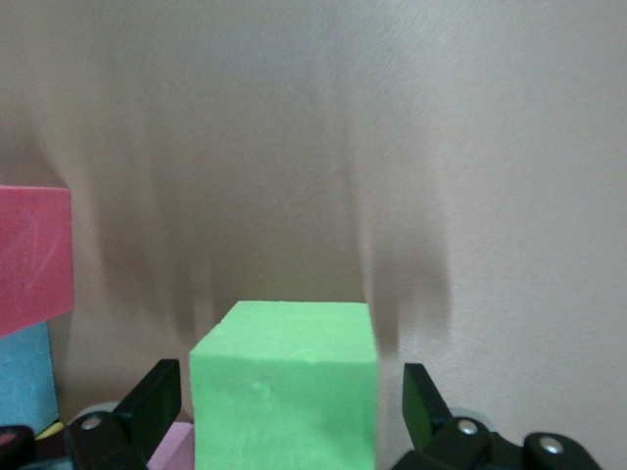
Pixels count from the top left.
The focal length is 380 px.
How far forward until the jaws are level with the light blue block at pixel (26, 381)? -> 1 cm
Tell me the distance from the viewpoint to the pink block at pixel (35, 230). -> 16 cm
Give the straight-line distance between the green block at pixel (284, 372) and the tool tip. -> 6 cm
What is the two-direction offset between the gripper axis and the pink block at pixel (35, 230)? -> 11 cm left / 7 cm up
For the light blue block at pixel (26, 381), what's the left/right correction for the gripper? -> 12 cm left
